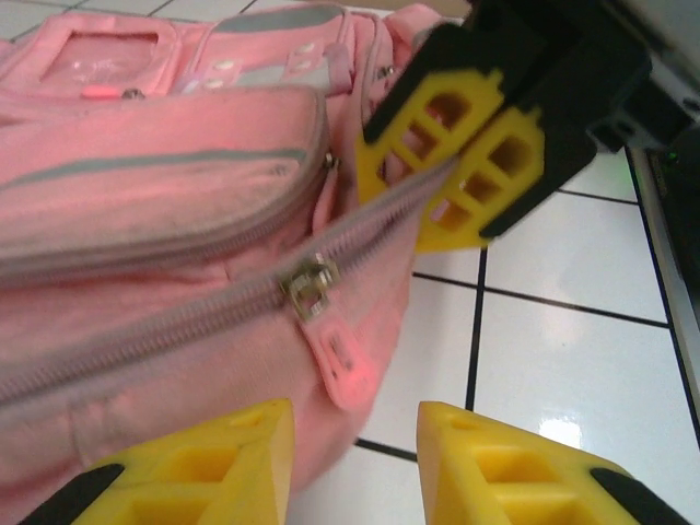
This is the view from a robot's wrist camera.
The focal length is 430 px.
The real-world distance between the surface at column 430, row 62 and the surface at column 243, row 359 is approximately three inches.
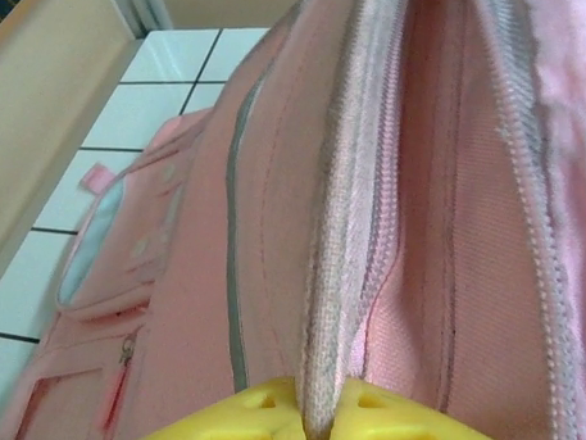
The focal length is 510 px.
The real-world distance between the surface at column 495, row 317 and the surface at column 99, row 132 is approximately twenty inches.
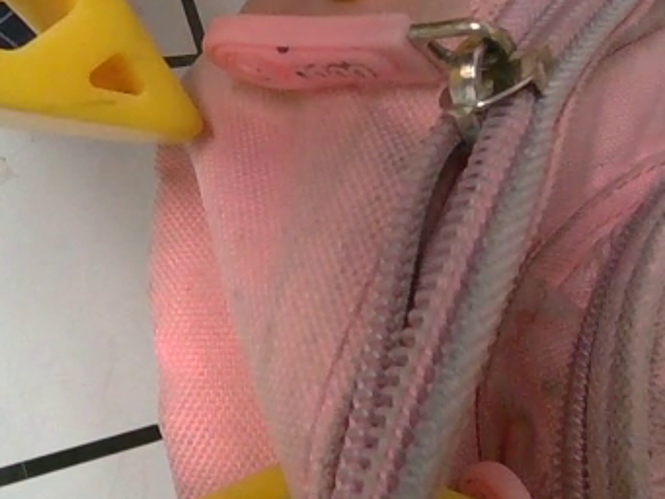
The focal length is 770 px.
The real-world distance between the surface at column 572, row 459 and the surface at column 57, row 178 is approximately six inches.
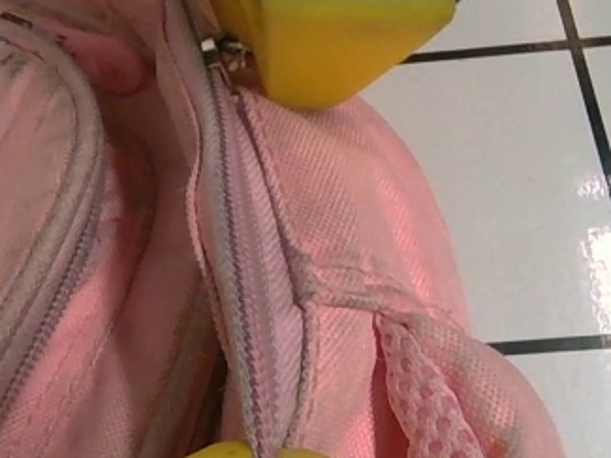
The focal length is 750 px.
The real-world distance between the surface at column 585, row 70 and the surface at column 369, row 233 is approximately six inches.
